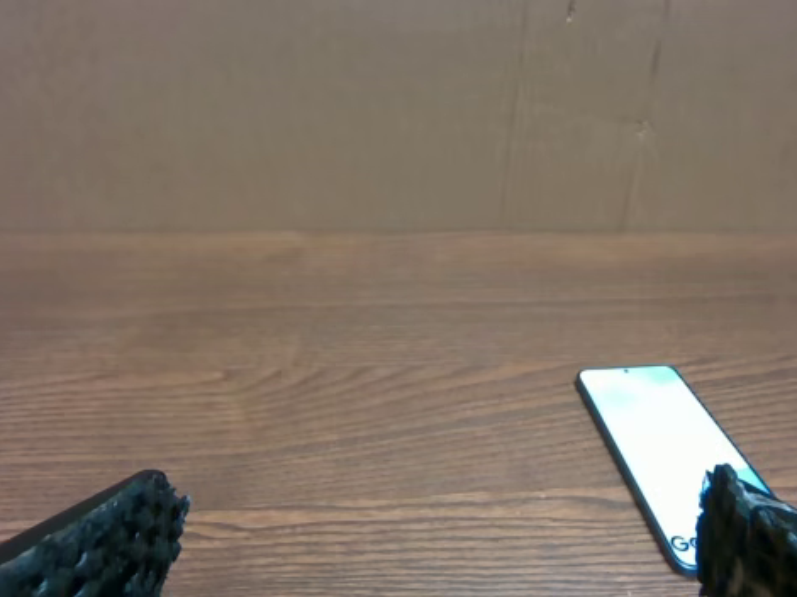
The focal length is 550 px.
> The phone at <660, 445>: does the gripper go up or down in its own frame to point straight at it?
The gripper should go down.
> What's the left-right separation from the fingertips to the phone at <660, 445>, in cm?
Close to 13.1 cm to the right.
